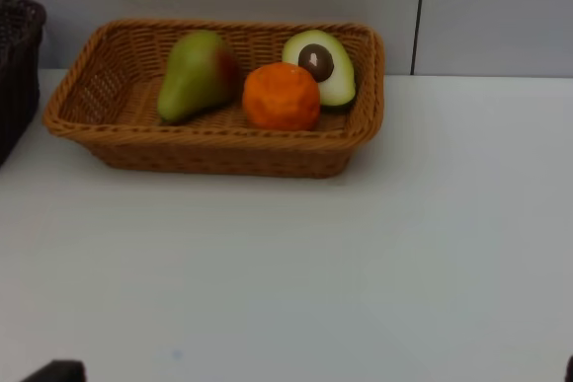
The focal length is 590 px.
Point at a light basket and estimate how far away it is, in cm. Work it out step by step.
Position in the image: (206, 155)
Endpoints: (53, 94), (384, 102)
Size in the image = sqrt((384 - 53)**2 + (102 - 94)**2) = 331 px
Actual size ~ 29.6 cm
Depth = focal length * actual size / size in the image = 590 * 29.6 / 331 = 52.8 cm
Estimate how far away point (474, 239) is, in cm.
50.4
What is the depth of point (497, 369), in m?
0.420
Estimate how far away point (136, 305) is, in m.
0.468
